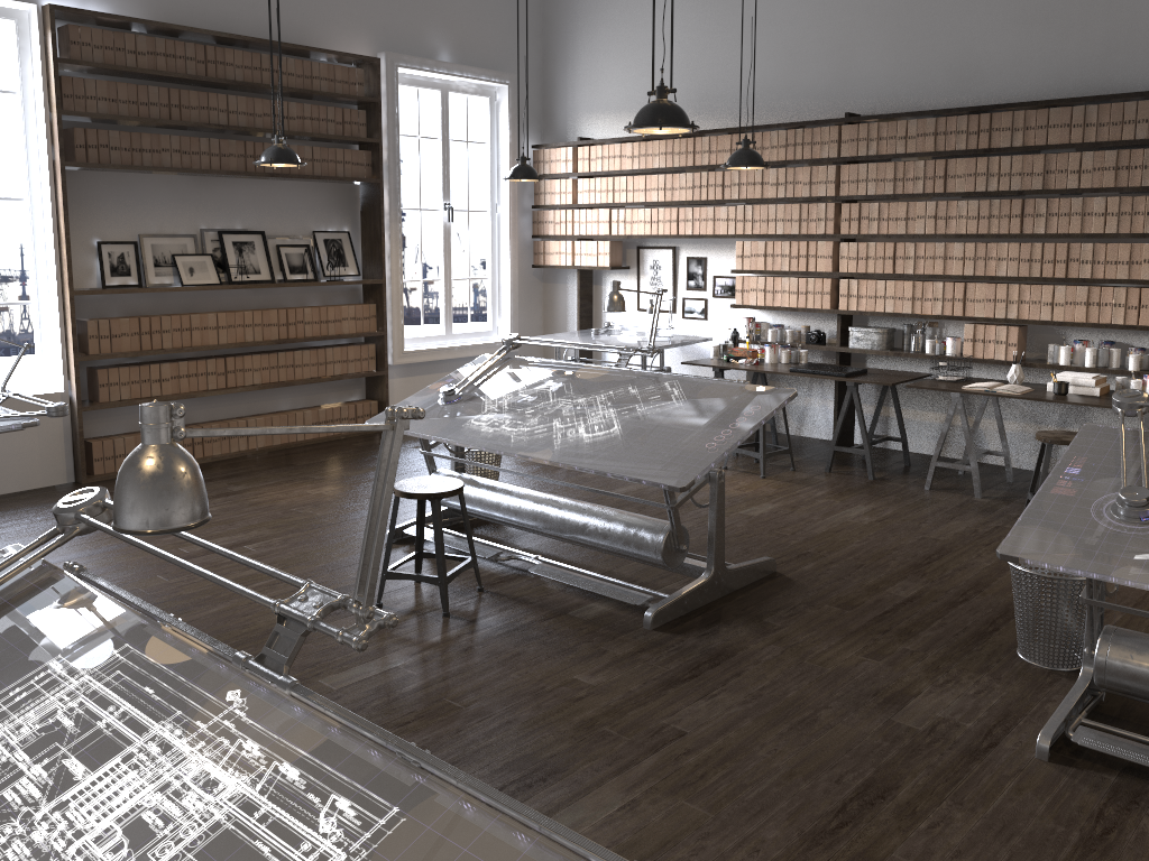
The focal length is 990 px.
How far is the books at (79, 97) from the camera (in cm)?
635.1
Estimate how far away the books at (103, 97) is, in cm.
645.5
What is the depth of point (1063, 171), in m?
6.181
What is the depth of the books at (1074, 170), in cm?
616.4
